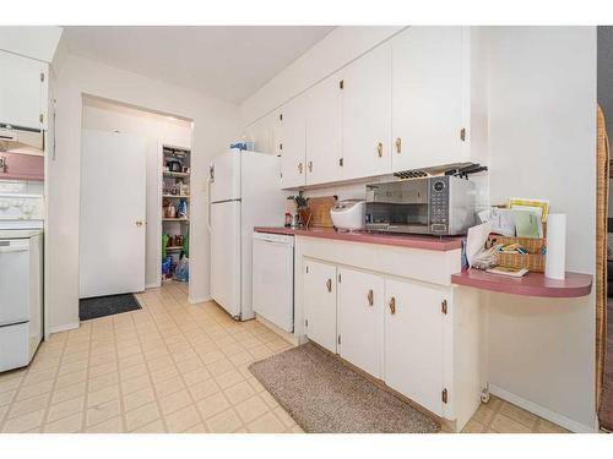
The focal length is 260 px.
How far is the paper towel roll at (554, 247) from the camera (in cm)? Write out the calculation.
Opposite edges: (556, 213), (554, 280)
Real size ≈ 28.0 cm
Size in the image = √((556 − 554)² + (280 − 213)²) = 67 px
Distance = focal length × real size ÷ size in the image = 260 × 28.0 ÷ 67 = 108.7 cm
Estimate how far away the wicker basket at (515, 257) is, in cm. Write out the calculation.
Opposite edges: (497, 254), (544, 254)
Real size ≈ 22.9 cm
Size in the image = 544 − 497 = 47 px
Distance = focal length × real size ÷ size in the image = 260 × 22.9 ÷ 47 = 126.7 cm
